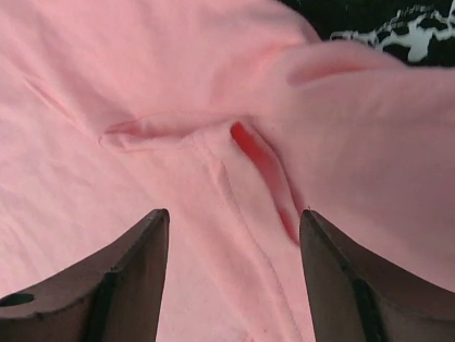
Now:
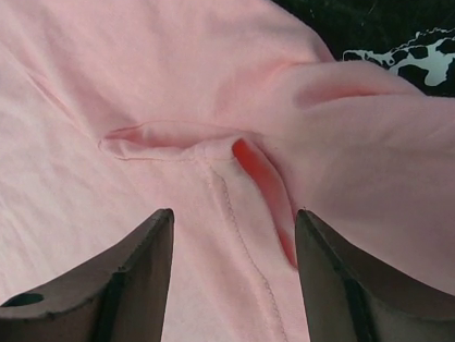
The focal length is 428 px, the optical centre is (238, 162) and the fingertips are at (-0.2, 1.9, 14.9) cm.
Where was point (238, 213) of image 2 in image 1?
[238, 194]
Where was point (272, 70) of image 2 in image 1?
[264, 54]
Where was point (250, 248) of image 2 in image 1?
[252, 228]
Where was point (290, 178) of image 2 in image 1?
[286, 156]
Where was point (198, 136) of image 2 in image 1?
[196, 124]
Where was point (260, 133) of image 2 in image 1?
[256, 115]
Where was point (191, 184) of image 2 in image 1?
[191, 171]
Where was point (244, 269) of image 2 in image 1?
[247, 250]
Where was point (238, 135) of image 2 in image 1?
[235, 119]
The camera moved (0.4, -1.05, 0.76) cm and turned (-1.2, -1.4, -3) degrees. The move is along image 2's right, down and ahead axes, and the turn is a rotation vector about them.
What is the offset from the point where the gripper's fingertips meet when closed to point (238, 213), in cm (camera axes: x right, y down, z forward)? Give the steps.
In image 1: (238, 194)
Lens distortion: small
With the camera's turn undone = (238, 194) rotated by (1.2, 1.4, 3) degrees = (247, 185)
Parallax in y = 185 − 213 = -28 px
Pixels from centre = 185 − 162 = 23 px
Depth = (focal length × move down − pixels from centre × move ahead) / parallax = (428 × (-1.05) − 23 × 0.76) / (-28) = (-449.4 − 17.48) / (-28) = -466.88 / (-28) = 16.7 cm
Right of the camera = (x − centre x) × depth / focal length = (238 − 238) × 16.7 / 428 = 0.0 cm
Down from the camera = (y − centre y) × depth / focal length = (213 − 162) × 16.7 / 428 = 2.0 cm
Offset = (right, down, depth) − fingertips = (0.0, 2.0, 16.7) − (-0.2, 1.9, 14.9) = (0.2, 0.1, 1.8) cm
Would the fingertips close on that exact spot? maybe
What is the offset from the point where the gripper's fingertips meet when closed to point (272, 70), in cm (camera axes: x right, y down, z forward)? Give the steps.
In image 1: (264, 54)
Lens distortion: small
With the camera's turn undone = (264, 54) rotated by (1.2, 1.4, 3) degrees = (281, 46)
Parallax in y = 46 − 70 = -24 px
Pixels from centre = 46 − 162 = -116 px
Depth = (focal length × move down − pixels from centre × move ahead) / parallax = (428 × (-1.05) − (-116) × 0.76) / (-24) = (-449.4 − (-88.16)) / (-24) = -361.24 / (-24) = 15.1 cm
Right of the camera = (x − centre x) × depth / focal length = (272 − 238) × 15.1 / 428 = 1.2 cm
Down from the camera = (y − centre y) × depth / focal length = (70 − 162) × 15.1 / 428 = -3.2 cm
Offset = (right, down, depth) − fingertips = (1.2, -3.2, 15.1) − (-0.2, 1.9, 14.9) = (1.4, -5.1, 0.2) cm
Would the fingertips close on that exact spot? no
